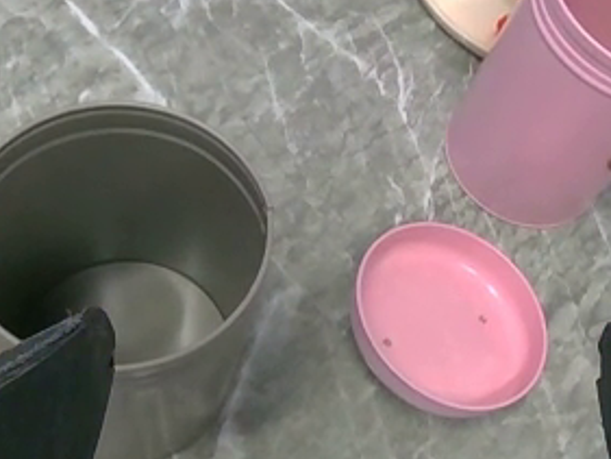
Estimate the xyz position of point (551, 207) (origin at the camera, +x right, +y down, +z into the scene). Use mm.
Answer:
(145, -13, 492)

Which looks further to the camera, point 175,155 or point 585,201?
point 585,201

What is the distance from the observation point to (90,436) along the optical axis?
0.478 ft

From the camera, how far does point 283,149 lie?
50.8 cm

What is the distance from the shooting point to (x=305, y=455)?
431 mm

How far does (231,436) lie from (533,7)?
25.9cm

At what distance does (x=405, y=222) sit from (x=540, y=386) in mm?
121

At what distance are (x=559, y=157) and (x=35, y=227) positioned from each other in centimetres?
26.4

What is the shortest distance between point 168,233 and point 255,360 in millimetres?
85

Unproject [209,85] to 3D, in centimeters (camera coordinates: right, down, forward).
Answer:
(-5.6, -8.6, 51.9)

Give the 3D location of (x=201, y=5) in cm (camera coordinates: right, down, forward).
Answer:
(-6.4, -14.0, 54.4)

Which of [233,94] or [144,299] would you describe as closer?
[144,299]

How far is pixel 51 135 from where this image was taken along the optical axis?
0.33 m

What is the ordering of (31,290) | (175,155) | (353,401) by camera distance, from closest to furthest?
1. (175,155)
2. (31,290)
3. (353,401)

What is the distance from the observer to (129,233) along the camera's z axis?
1.368 feet

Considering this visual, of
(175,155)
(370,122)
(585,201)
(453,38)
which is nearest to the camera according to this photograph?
(175,155)

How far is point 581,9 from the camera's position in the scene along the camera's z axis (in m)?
0.45

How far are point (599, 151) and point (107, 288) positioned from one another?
26.5cm

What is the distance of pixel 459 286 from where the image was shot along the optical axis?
18.94 inches

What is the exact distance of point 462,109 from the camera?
507 mm

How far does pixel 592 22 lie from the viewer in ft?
1.47

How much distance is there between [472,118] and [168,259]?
18.9cm

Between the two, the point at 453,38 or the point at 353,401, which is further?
the point at 453,38
